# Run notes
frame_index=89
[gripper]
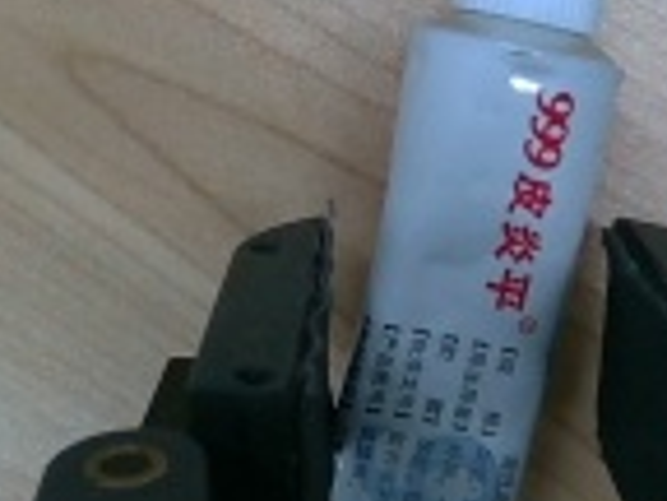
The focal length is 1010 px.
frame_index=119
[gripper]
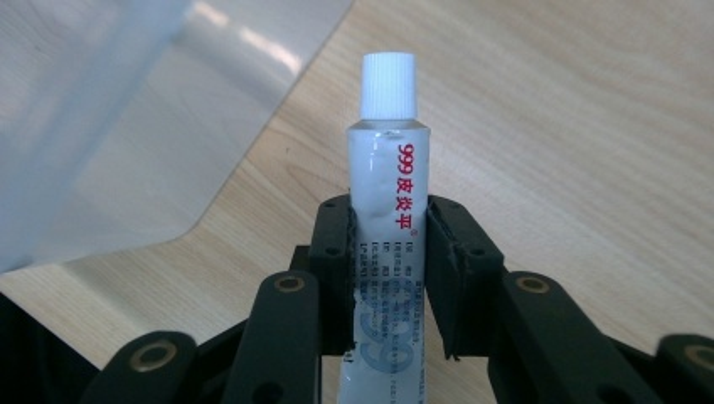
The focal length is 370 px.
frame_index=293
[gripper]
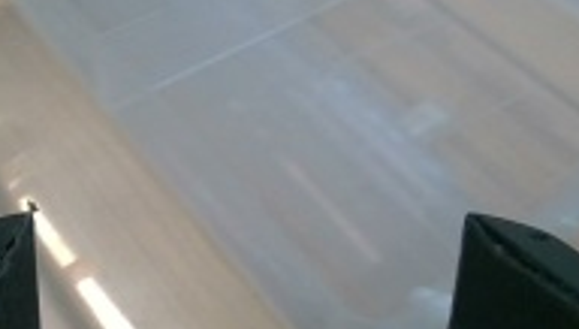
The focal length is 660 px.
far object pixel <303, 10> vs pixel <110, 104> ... pixel <303, 10>
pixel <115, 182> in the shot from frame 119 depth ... 17.9cm
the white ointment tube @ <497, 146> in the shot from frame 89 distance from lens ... 8.4cm
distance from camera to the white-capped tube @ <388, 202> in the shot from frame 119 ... 9.1cm
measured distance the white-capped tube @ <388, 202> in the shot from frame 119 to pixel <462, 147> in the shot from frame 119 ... 8.9cm
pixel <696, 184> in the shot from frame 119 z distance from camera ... 15.8cm
